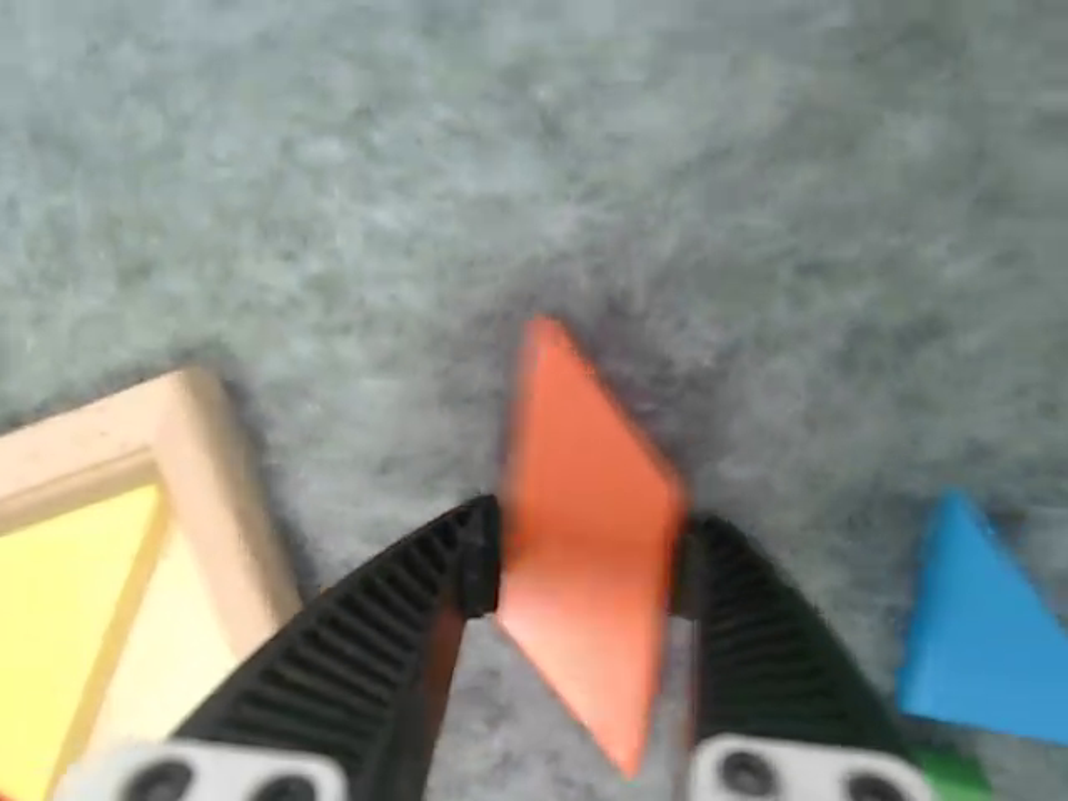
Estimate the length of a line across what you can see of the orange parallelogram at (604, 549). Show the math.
Actual size: about 2.6 cm
Opposite edges: (506, 535), (671, 559)
Size in pixels = sqrt((671 - 506)^2 + (559 - 535)^2) = 167 px
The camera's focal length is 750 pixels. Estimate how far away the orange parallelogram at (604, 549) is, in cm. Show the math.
Depth = focal length * actual size / size in pixels = 750 * 2.6 / 167 = 11.7 cm
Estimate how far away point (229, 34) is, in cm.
12.2
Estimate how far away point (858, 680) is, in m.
0.087
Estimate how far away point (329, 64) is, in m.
0.120
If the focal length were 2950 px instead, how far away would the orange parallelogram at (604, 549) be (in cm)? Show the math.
Depth = focal length * actual size / size in pixels = 2950 * 2.6 / 167 = 45.9 cm
